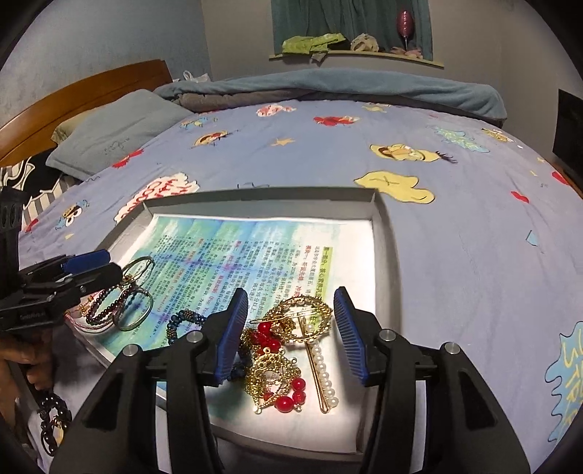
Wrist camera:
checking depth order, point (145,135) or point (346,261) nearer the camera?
Point (346,261).

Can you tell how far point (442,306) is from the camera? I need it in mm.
About 125 millimeters.

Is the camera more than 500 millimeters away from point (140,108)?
Yes.

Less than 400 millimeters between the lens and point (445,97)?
No.

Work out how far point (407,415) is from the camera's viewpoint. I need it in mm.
About 39 millimeters.

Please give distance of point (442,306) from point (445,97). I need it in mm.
About 981 millimeters.

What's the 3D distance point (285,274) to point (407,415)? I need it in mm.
About 139 millimeters.

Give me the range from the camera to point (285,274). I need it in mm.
About 173 millimeters.

